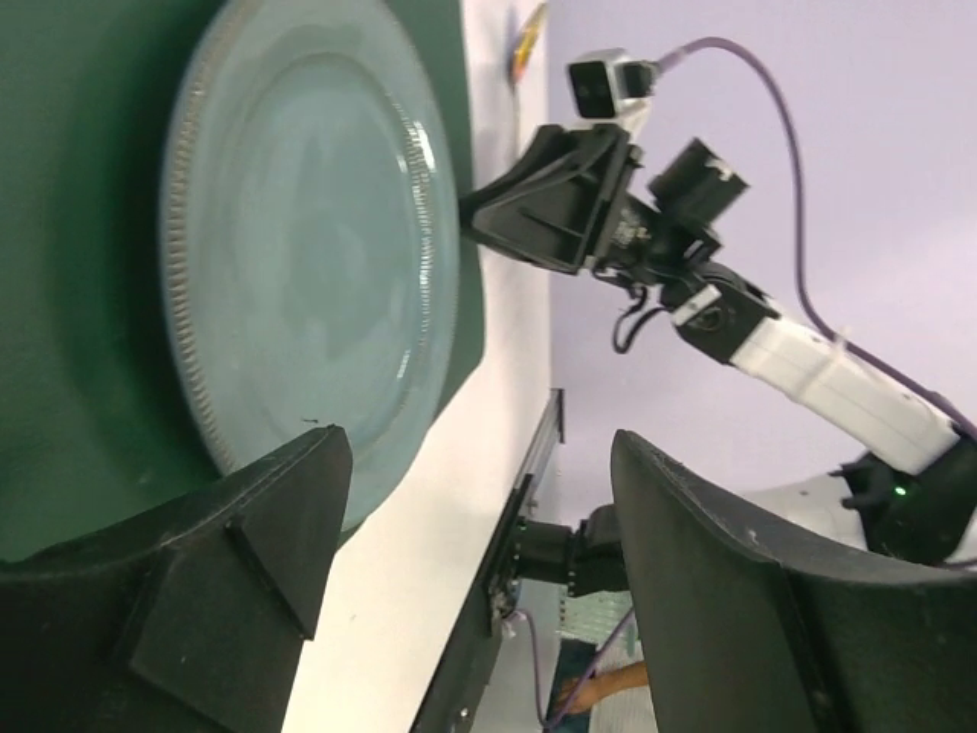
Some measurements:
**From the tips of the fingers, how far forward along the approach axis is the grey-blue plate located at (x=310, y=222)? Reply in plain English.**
The forward offset of the grey-blue plate located at (x=310, y=222) from the gripper's fingertips along the gripper's axis is 11.4 centimeters.

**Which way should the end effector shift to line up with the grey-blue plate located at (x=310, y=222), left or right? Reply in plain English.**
The side of the gripper that the grey-blue plate located at (x=310, y=222) is on is the left.

